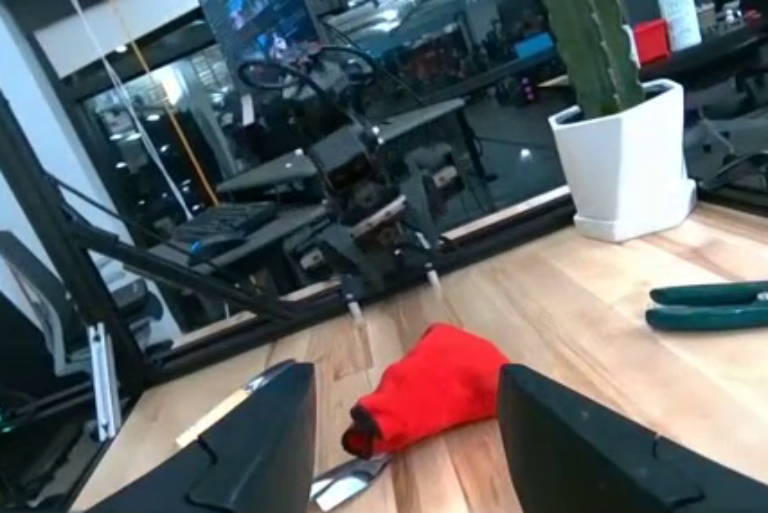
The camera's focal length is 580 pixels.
Input: If I'm looking into the lens and want the glove moved next to the green-handled pruner, do I move it to my right or left?
A: left
B: right
Output: A
Input: If a text caption were centered exactly between the green-handled pruner and the glove, on which side of the caption would the glove be: right or left?
A: left
B: right
Output: A
